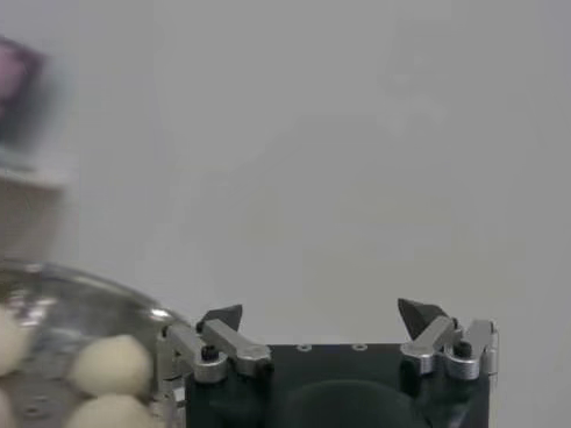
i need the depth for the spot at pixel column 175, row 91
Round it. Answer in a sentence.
I'd say 84 cm.
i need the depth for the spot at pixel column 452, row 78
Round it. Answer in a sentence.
I'd say 56 cm.
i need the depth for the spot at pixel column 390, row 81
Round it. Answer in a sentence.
I'd say 61 cm.
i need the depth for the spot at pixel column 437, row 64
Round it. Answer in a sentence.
I'd say 58 cm.
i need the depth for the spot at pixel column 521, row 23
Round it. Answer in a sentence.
I'd say 55 cm.
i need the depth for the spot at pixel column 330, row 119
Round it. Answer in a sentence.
I'd say 65 cm.
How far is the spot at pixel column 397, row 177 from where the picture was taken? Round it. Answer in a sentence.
That's 57 cm.
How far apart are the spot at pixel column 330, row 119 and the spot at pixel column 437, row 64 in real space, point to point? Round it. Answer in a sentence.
It's about 19 cm.
